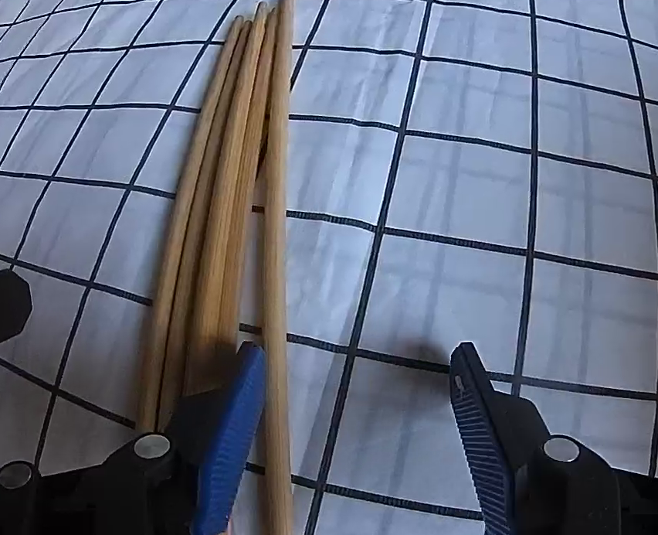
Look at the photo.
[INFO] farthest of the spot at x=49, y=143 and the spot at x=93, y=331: The spot at x=49, y=143.
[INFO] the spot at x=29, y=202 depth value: 17.6 centimeters.
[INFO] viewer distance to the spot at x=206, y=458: 7.9 centimeters.
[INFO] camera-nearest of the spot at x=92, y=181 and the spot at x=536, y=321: The spot at x=536, y=321.
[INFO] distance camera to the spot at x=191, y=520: 7.0 centimeters.
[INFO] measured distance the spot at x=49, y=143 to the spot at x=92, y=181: 4.4 centimeters.
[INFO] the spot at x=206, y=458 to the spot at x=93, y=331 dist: 9.0 centimeters.
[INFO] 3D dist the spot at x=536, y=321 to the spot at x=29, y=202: 20.1 centimeters.
